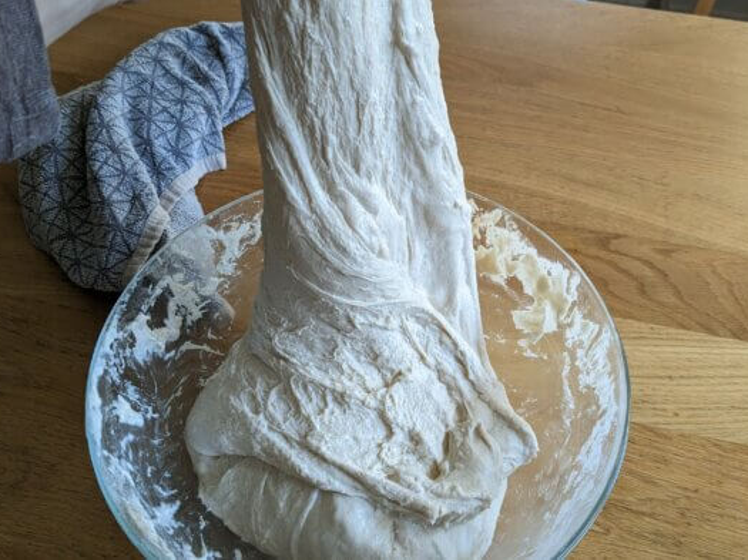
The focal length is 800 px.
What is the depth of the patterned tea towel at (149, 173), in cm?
60.4
